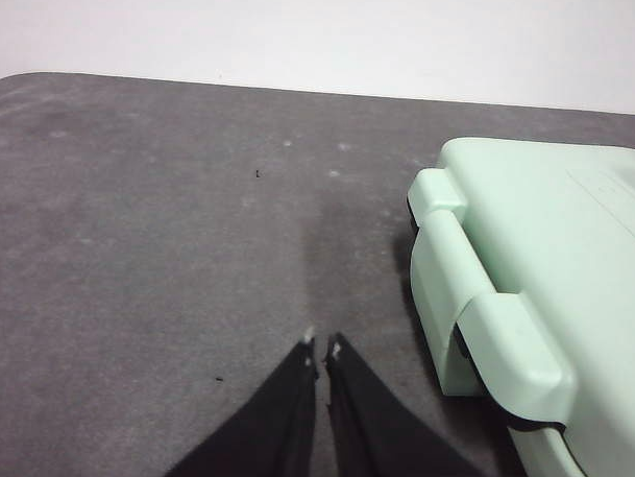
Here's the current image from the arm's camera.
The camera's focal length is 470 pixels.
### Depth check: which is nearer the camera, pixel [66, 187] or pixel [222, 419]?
pixel [222, 419]

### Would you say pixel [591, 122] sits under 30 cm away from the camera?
nope

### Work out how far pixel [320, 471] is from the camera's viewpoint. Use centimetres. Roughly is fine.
22 cm

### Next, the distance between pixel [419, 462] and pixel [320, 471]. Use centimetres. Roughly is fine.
17 cm

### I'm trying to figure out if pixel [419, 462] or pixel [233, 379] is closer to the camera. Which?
pixel [419, 462]

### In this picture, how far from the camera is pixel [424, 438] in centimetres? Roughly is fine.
7 cm

